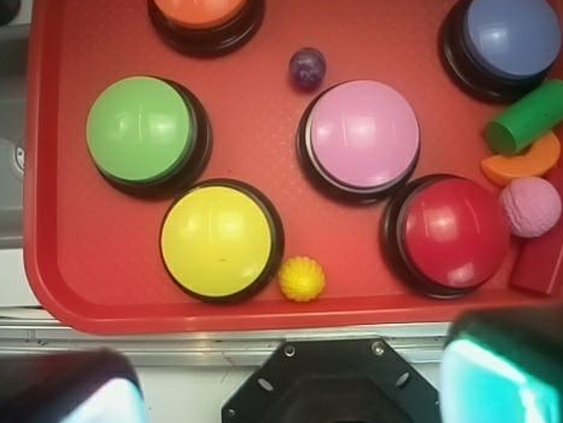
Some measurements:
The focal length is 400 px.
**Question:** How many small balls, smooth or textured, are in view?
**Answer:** There are three small balls.

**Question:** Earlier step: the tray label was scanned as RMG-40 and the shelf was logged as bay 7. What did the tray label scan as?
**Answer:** RMG-40

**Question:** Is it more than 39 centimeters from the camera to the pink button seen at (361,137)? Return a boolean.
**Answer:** False

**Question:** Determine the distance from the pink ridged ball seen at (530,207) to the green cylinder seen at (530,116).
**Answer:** The distance of the pink ridged ball seen at (530,207) from the green cylinder seen at (530,116) is about 6.2 centimeters.

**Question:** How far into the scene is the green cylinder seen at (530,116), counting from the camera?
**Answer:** From the viewpoint of this photo, the green cylinder seen at (530,116) is 25.8 centimeters away.

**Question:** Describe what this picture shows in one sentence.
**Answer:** A red tray seen from above holds several colourful domed buttons with black bases, along with a few small balls and blocks, with parts of a gripper at the bottom edge.

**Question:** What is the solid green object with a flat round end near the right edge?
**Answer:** It is a green cylinder-shaped block.

